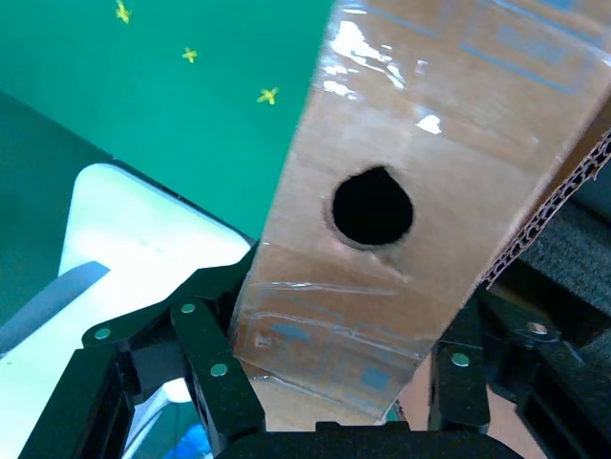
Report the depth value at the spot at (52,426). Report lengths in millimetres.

77

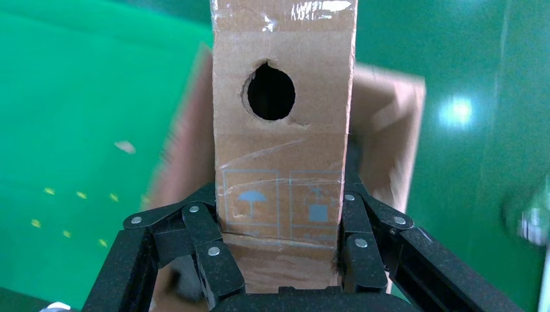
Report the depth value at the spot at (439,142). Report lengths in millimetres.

484

